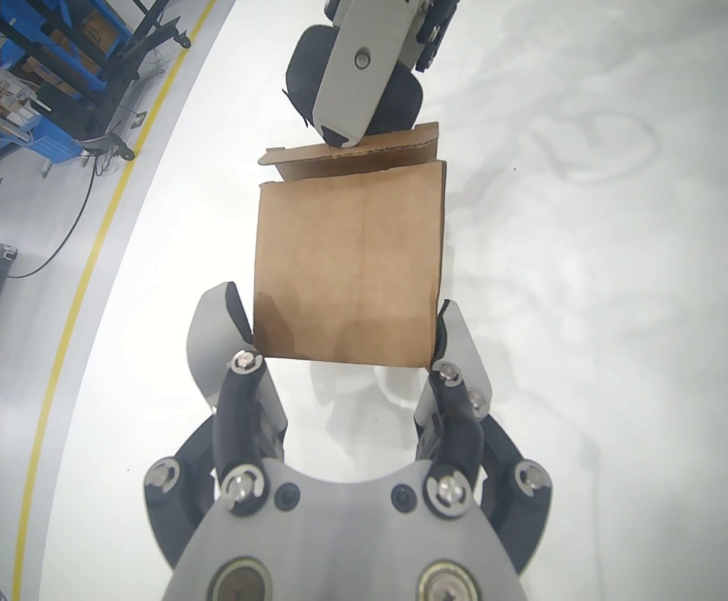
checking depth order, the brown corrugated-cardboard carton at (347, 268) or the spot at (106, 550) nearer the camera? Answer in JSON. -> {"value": "brown corrugated-cardboard carton at (347, 268)"}
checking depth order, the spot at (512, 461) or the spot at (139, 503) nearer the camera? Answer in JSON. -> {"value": "spot at (512, 461)"}
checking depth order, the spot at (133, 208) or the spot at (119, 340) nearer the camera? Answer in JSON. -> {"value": "spot at (119, 340)"}
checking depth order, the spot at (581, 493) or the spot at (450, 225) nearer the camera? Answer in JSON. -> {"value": "spot at (581, 493)"}
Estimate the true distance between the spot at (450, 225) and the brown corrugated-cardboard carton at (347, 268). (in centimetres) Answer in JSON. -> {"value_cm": 11.3}
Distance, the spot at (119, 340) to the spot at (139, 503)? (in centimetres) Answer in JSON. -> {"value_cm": 14.8}
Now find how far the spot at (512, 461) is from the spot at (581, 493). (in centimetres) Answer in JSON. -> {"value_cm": 10.3}
